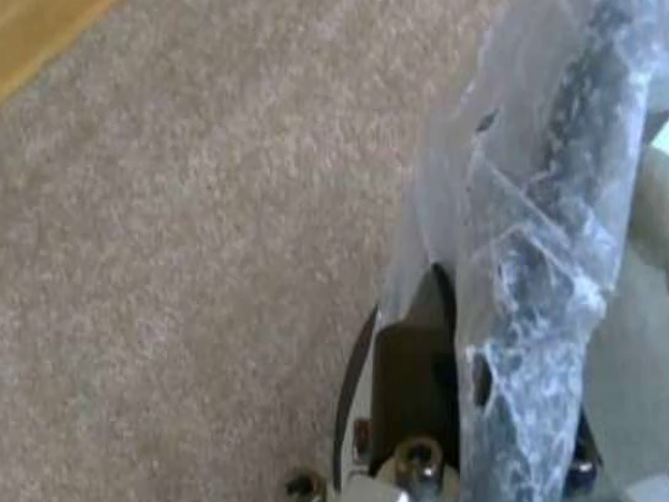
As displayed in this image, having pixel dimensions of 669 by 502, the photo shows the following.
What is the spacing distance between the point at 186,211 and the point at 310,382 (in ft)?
0.387

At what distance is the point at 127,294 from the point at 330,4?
0.708 ft

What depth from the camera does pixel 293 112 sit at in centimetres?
43.2

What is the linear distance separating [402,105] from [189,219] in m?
0.161

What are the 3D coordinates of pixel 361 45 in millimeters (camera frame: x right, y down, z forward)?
(21, -113, 451)

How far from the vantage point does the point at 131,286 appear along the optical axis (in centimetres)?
38.7

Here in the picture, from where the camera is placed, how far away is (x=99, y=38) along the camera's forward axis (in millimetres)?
440

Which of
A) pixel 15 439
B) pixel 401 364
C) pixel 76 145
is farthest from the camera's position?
pixel 76 145

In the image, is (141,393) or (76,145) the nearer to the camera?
(141,393)

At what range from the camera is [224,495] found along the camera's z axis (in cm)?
35.3

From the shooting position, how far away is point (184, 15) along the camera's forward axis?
0.450 m

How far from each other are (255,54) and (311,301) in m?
0.145

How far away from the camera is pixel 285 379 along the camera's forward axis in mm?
375

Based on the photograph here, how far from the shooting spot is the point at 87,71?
0.432 metres

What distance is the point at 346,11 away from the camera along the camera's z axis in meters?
0.460

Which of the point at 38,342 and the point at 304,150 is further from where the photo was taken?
the point at 304,150

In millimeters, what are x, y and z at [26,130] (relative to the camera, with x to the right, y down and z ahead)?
(-199, -58, 415)

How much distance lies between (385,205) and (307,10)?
130 millimetres

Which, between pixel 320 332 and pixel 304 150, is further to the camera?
pixel 304 150

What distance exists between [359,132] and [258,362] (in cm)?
14.2

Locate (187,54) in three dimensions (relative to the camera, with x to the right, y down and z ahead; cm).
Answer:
(-10.2, -10.2, 44.1)

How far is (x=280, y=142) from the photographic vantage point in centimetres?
42.4

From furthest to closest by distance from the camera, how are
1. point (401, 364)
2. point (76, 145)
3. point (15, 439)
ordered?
1. point (76, 145)
2. point (15, 439)
3. point (401, 364)
